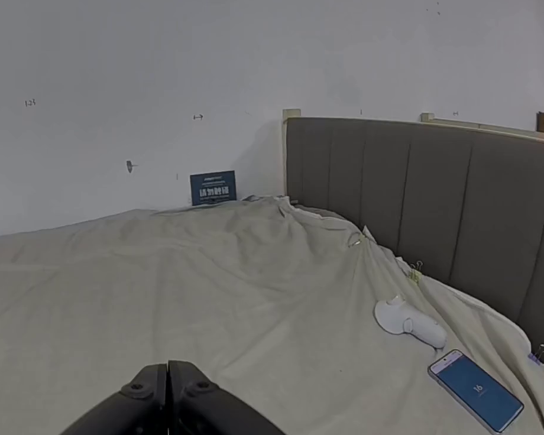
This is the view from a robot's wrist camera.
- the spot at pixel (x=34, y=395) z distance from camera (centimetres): 32.9
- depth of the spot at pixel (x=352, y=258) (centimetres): 73.2
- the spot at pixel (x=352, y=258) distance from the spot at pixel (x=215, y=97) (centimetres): 81.2
